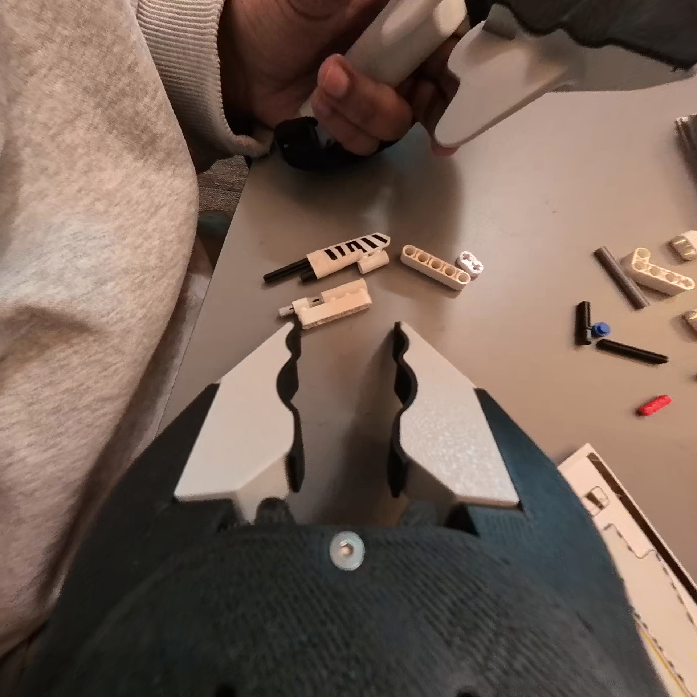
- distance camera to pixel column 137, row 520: 5.8 centimeters
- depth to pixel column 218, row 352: 15.8 centimeters
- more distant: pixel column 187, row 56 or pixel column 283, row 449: Pixel column 187, row 56
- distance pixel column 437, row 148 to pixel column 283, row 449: 16.4 centimeters
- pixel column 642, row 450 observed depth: 14.1 centimeters
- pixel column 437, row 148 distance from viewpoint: 15.1 centimeters
